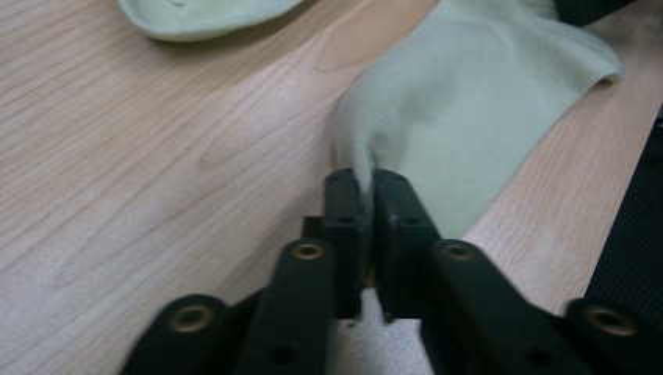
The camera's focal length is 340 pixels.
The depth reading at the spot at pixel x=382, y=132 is 103 millimetres.
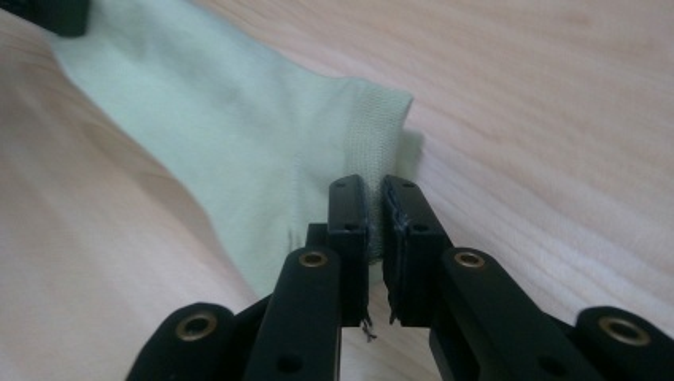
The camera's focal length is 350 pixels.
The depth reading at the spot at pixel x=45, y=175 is 202 millimetres.
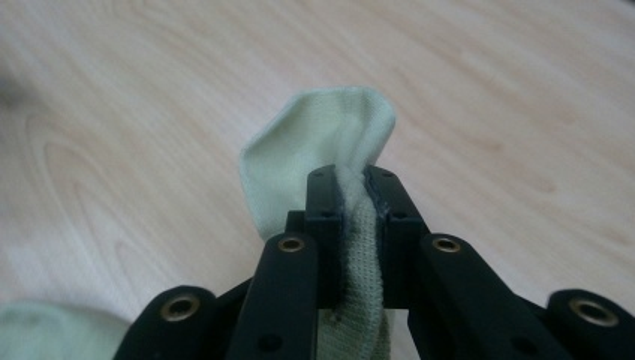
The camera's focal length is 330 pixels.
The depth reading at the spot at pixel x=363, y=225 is 86 millimetres.
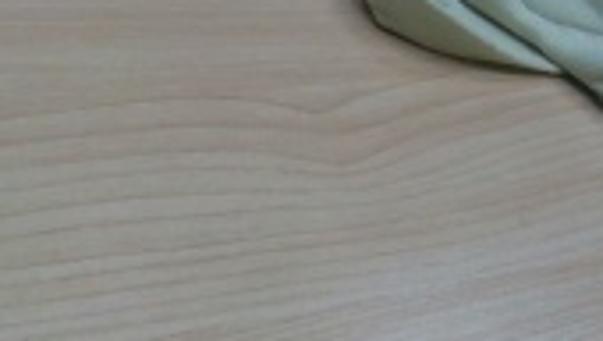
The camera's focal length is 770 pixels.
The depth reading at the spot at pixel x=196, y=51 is 253 millimetres.
